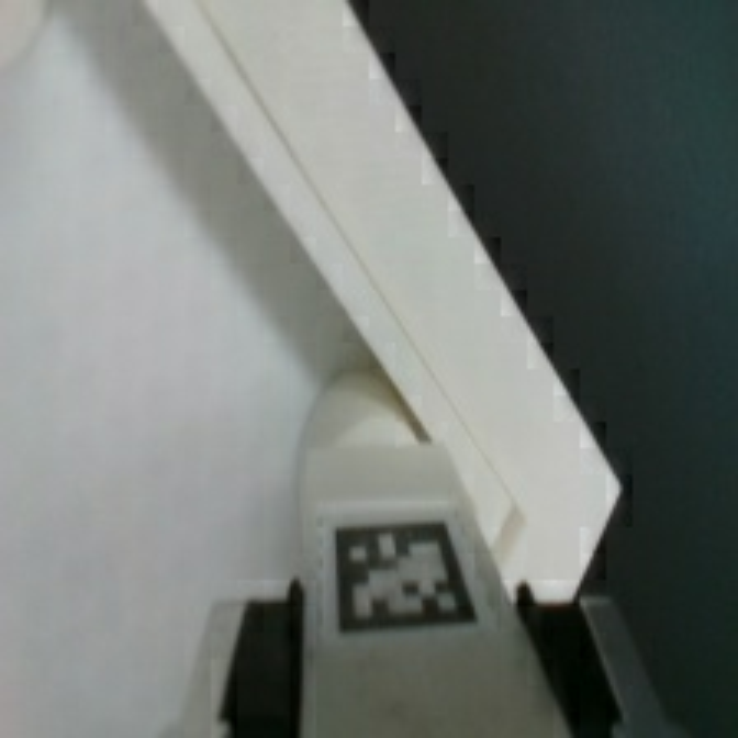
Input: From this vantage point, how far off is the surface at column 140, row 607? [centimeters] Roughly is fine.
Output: 14cm.
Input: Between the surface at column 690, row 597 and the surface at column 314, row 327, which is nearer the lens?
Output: The surface at column 314, row 327.
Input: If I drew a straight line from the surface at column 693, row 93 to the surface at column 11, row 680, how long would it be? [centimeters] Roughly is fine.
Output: 21cm.
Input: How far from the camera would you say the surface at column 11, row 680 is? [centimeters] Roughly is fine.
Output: 14cm.
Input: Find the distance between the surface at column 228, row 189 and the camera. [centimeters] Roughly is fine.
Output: 13cm.
